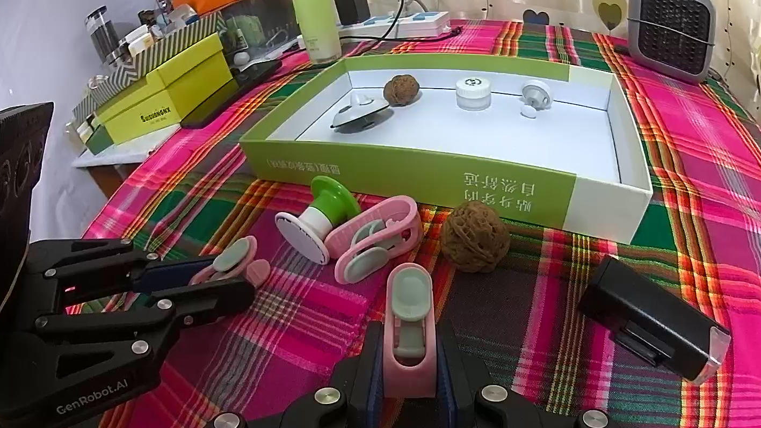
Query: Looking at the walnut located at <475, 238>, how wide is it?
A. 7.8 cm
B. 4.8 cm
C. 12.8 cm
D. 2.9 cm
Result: D
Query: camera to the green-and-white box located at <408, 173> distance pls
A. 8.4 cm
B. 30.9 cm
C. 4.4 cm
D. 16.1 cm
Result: D
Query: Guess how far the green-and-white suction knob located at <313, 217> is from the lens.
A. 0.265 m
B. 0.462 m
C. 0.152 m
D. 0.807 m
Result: C
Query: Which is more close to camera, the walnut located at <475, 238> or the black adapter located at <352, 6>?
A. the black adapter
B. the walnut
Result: B
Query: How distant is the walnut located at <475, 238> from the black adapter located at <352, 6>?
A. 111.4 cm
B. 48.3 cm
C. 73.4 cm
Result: B
